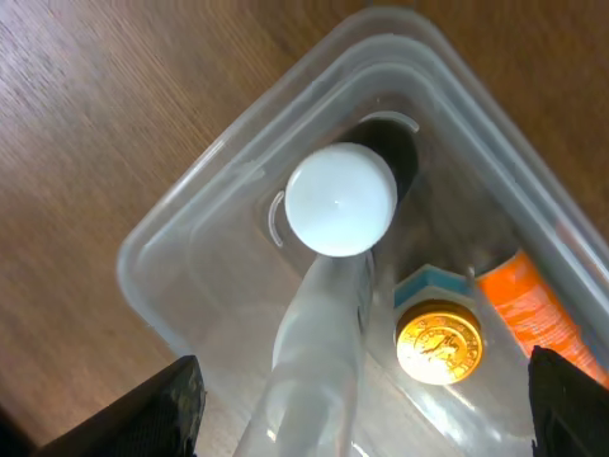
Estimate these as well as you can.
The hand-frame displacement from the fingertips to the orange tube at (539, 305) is 10 cm right, 5 cm down and 10 cm forward.
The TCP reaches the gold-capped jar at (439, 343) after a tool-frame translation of 4 cm right, 5 cm down and 8 cm forward.
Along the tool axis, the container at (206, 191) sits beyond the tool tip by 15 cm.
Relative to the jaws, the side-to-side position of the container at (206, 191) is 8 cm left.
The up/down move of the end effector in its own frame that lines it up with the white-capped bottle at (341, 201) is 2 cm up.
